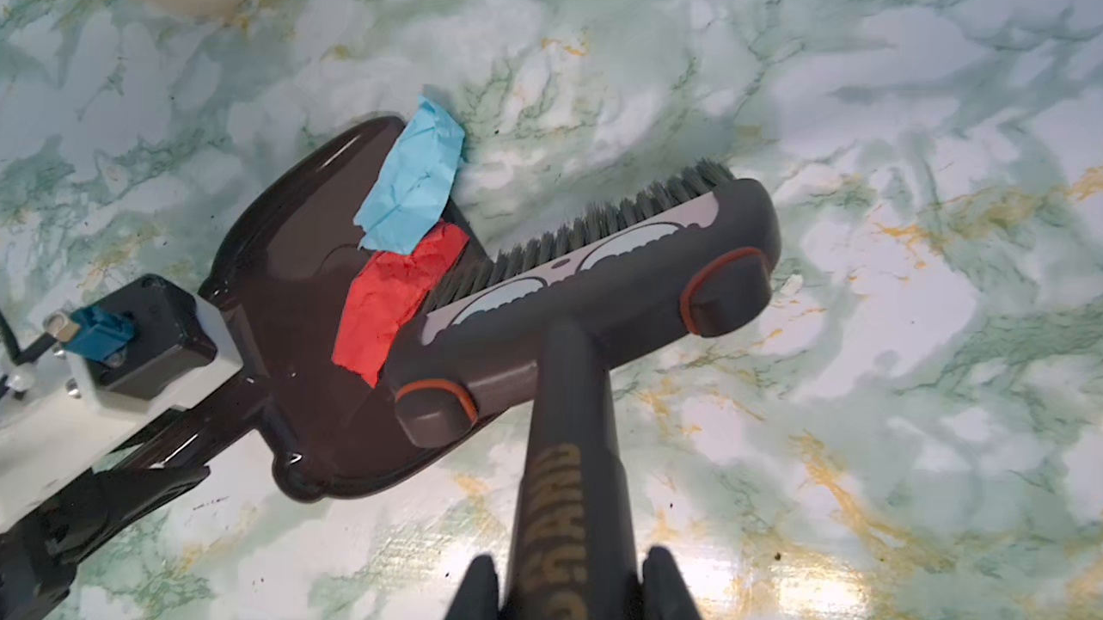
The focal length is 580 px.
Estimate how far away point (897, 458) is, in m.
0.252
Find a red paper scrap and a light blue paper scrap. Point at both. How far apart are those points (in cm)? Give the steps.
Red paper scrap: at (398, 297), depth: about 30.4 cm
Light blue paper scrap: at (411, 177), depth: about 30.6 cm
Offset in the image plane: about 6.0 cm
Depth offset = 30.6 - 30.4 = 0.2 cm
Distance = sqrt(offset in the image plane^2 + depth offset^2) = sqrt(6.0^2 + 0.2^2) = 6.0 cm
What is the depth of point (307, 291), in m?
0.320
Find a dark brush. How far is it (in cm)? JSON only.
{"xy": [589, 280], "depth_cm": 16.7}
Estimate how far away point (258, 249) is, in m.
0.324
